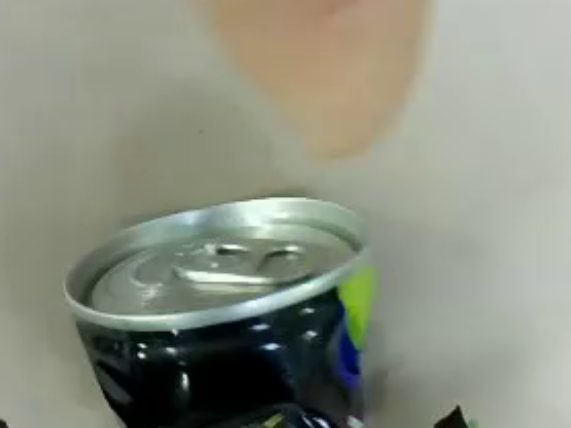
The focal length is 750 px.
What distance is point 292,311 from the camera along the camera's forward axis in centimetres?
11.3

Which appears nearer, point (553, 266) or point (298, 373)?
point (298, 373)

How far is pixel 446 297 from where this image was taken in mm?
152

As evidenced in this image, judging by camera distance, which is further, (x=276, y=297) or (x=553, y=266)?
(x=553, y=266)

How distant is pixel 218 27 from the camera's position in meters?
0.131

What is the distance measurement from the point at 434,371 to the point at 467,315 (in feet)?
0.047

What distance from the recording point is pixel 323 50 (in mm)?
134

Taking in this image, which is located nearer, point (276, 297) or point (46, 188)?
point (276, 297)

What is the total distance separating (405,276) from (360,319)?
28 millimetres

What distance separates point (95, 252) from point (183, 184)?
21mm

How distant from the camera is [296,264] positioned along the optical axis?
0.123m

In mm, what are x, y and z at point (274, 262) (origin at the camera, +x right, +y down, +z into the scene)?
(-2, 8, 126)

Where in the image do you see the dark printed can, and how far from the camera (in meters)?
(237, 361), 0.112 meters

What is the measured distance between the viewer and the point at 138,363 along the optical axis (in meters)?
0.113

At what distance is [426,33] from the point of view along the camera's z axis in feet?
0.443

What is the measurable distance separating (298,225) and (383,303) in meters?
0.026

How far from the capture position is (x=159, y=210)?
0.461 ft

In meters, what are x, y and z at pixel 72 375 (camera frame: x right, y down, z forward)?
(-0.044, 0.034, 0.149)
